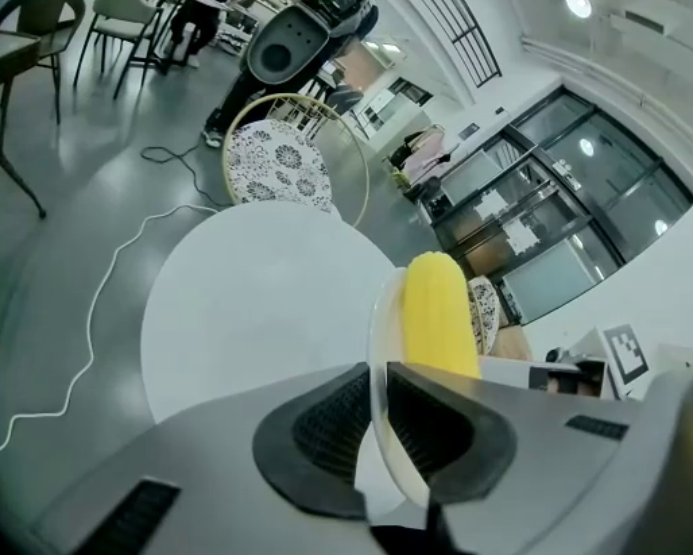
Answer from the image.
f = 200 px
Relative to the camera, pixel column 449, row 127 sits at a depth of 141.8 in.
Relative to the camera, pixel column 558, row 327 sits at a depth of 75.8 in.
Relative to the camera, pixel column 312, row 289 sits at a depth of 12.1 in.
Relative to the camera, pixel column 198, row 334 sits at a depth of 6.9 in.
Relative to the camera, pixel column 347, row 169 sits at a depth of 109.2 in.
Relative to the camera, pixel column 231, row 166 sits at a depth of 19.2 in.
